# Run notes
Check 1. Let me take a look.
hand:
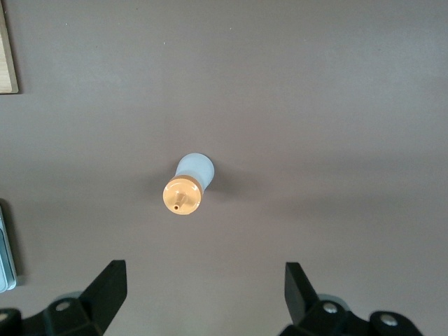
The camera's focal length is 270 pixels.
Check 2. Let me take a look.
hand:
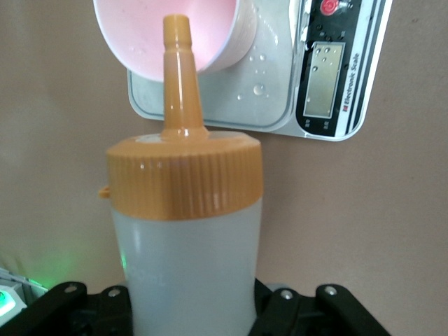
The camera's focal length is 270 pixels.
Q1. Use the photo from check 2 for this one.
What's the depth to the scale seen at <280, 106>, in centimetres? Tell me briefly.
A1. About 20.7 cm.

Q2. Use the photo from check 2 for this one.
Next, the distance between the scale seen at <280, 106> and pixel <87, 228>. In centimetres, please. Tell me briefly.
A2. My estimate is 31.5 cm.

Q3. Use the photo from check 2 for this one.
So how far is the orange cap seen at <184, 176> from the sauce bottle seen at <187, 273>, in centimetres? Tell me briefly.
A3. That's roughly 2.9 cm.

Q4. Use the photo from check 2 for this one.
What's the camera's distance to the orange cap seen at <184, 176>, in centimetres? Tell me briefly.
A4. Somewhere near 7.4 cm.

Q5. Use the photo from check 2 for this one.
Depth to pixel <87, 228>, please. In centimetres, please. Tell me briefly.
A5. Pixel <87, 228> sits about 37.4 cm away.

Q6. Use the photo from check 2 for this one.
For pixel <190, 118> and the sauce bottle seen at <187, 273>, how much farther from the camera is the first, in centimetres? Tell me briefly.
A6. Around 3.5 cm deeper.

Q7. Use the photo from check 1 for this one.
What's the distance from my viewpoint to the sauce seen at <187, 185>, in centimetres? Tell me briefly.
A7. It's roughly 36.9 cm from the lens.

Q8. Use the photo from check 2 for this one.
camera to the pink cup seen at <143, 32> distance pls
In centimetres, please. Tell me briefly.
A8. Around 16.0 cm.

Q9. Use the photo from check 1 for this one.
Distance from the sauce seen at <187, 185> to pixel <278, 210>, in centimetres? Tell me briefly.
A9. I get 23.8 cm.

